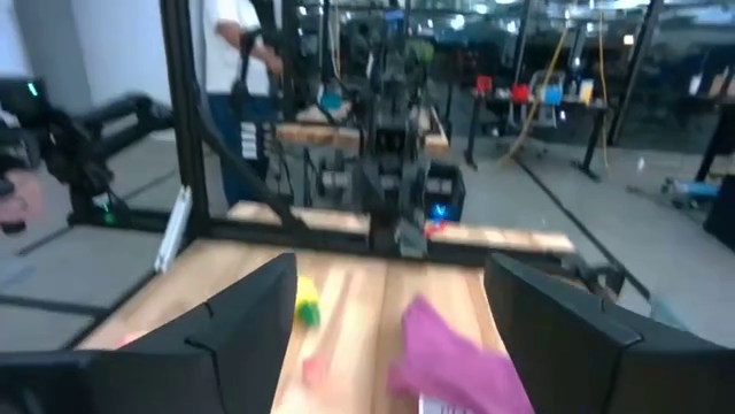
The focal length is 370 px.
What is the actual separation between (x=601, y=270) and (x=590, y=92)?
11.293ft

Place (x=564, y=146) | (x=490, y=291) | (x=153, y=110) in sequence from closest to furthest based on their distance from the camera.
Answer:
(x=490, y=291), (x=153, y=110), (x=564, y=146)

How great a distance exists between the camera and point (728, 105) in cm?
305.4

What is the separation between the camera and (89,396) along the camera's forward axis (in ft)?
0.12

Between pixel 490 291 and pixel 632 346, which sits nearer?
pixel 632 346

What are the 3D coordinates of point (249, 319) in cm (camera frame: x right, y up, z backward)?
(-2.2, -2.2, -7.1)

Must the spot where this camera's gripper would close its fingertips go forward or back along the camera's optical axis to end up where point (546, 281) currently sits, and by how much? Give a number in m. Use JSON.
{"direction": "back", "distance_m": 0.025}

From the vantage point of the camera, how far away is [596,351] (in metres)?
0.06

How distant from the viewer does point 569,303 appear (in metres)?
0.07

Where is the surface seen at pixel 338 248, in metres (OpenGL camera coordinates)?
(-0.053, -0.089, -0.732)

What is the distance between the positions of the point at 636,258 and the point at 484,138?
2.27 m

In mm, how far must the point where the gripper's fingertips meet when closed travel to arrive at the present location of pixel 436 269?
617

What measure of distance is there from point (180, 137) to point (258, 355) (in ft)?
2.25

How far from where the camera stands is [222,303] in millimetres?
73

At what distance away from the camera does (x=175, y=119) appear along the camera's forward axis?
2.148 feet

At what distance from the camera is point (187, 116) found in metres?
0.65

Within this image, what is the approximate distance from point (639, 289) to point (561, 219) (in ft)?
2.74

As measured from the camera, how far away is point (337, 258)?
2.359ft

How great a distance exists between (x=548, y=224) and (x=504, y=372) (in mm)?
2602

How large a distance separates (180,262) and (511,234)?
0.69 m

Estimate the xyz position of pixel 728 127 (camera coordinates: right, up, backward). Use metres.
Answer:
(3.106, 0.651, -3.136)

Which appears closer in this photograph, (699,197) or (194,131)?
(194,131)

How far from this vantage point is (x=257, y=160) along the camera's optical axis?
1827 mm

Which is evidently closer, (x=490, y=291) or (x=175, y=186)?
(x=490, y=291)

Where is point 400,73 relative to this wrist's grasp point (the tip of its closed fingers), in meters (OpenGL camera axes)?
(0.042, 0.214, -0.446)

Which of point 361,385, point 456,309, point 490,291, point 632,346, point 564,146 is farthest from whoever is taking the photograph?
point 564,146

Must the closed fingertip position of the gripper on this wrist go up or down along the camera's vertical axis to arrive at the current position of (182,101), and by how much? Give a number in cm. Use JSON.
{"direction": "up", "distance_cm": 19.5}
